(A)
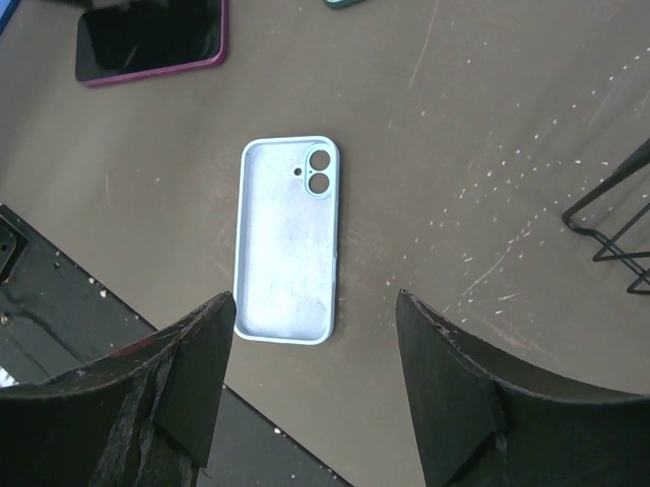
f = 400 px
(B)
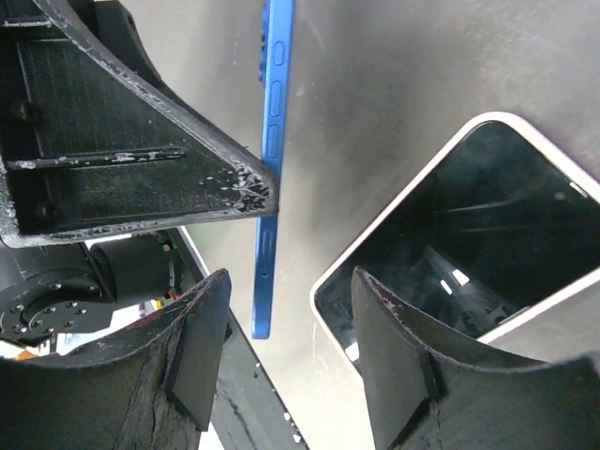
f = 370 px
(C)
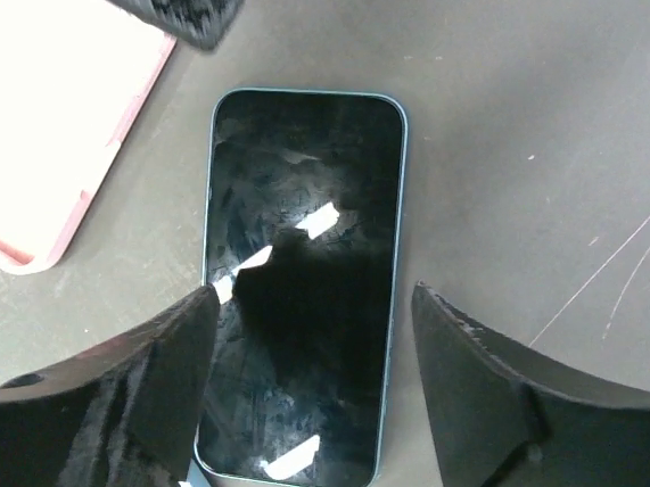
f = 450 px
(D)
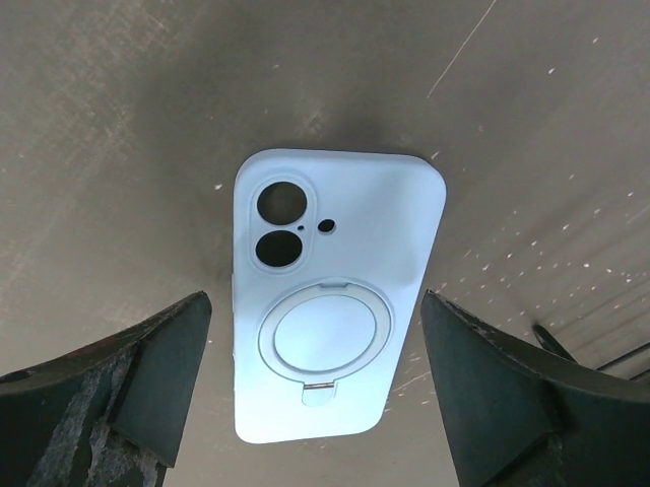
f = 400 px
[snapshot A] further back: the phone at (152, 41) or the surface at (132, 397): The phone at (152, 41).
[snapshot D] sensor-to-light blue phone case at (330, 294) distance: 6 inches.
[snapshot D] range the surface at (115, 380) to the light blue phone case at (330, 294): 3 inches.
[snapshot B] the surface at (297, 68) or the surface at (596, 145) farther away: The surface at (297, 68).
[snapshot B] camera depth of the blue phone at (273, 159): 5 inches.
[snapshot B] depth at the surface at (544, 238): 5 inches.
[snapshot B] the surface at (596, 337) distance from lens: 6 inches.
